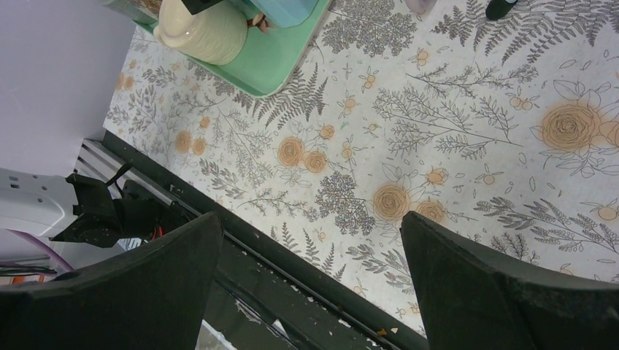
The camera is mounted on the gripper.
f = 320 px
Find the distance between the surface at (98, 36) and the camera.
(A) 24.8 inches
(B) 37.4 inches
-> A
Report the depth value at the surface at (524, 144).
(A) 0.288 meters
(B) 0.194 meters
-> A
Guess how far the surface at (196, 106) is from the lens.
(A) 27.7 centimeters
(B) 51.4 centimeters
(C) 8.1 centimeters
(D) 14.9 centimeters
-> B
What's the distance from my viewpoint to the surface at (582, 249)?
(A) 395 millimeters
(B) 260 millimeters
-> B
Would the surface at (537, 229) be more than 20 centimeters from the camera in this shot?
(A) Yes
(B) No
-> A
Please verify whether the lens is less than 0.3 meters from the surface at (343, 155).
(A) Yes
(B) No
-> B
